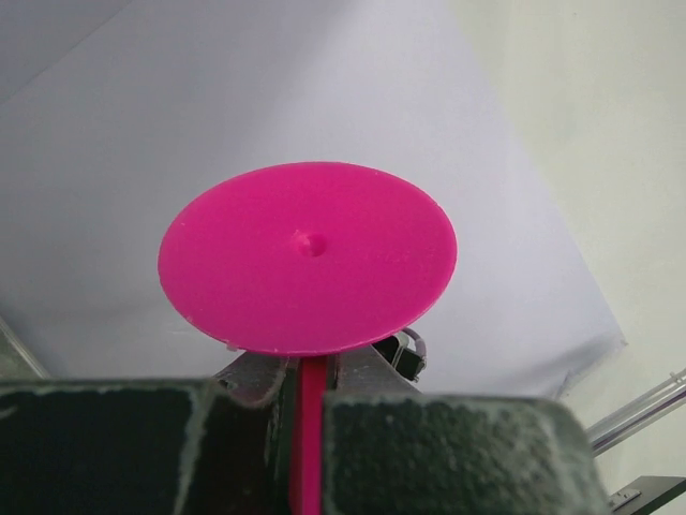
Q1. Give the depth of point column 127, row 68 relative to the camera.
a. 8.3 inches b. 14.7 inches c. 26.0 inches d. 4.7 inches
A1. c.

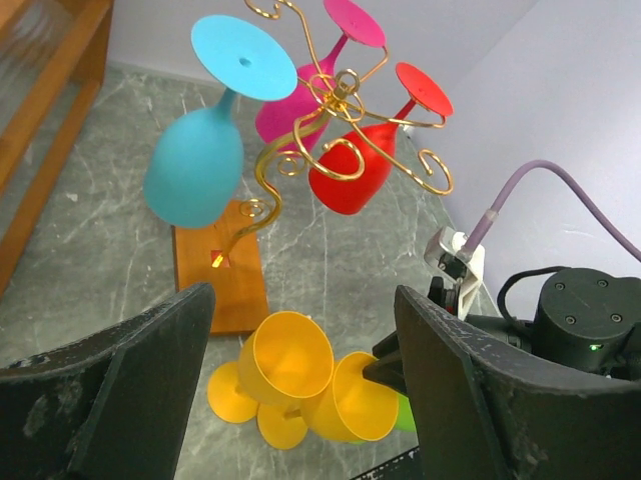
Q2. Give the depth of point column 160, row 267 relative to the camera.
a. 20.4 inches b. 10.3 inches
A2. a.

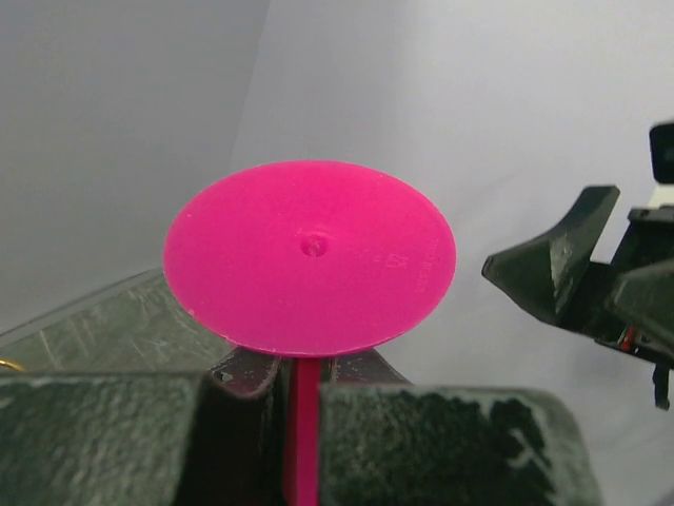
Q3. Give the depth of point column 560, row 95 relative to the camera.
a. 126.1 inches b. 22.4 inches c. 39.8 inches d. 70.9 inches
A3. b.

